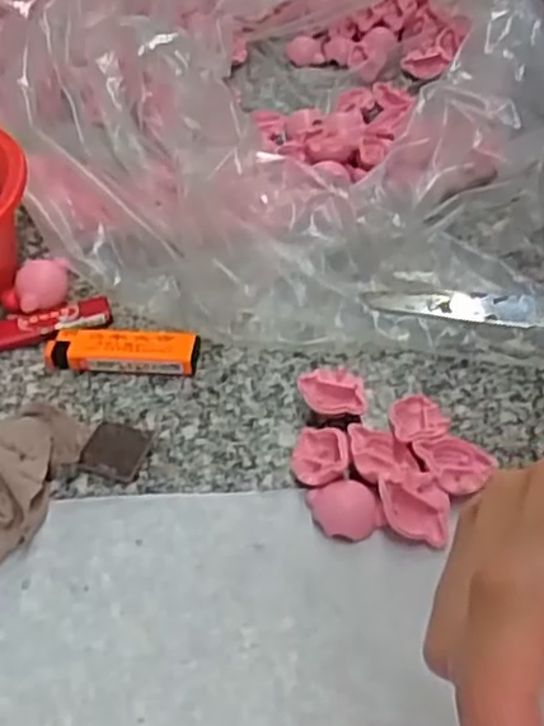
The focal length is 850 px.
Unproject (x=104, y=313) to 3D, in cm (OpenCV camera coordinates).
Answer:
(-9.4, -2.8, 48.0)

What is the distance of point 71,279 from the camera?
1.630 feet

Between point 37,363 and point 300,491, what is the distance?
0.167 meters

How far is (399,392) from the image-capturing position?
442mm

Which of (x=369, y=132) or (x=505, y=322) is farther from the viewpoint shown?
(x=369, y=132)

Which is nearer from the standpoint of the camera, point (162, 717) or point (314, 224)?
point (162, 717)

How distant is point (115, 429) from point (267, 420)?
0.076 metres

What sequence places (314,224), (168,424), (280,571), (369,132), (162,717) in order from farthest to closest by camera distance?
(369,132) > (314,224) > (168,424) > (280,571) > (162,717)

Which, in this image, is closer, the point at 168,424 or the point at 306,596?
the point at 306,596

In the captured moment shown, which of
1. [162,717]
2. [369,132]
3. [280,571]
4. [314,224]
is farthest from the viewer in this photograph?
[369,132]

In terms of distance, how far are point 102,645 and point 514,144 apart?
36.1cm

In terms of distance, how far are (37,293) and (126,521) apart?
152 millimetres

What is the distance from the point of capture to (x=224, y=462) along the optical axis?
16.36 inches

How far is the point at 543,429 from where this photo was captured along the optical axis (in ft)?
1.371

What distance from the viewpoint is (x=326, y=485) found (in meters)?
0.390

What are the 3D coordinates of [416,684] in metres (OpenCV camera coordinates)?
(0.056, 0.125, 0.337)

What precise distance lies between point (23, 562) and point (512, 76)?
1.351ft

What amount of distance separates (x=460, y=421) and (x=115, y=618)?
0.616 ft

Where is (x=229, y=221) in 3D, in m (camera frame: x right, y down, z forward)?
(-0.025, -0.083, 0.498)

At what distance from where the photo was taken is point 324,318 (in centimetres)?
47.7

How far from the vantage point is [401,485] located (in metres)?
0.378

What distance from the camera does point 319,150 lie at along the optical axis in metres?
0.527

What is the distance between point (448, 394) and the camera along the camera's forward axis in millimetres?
436
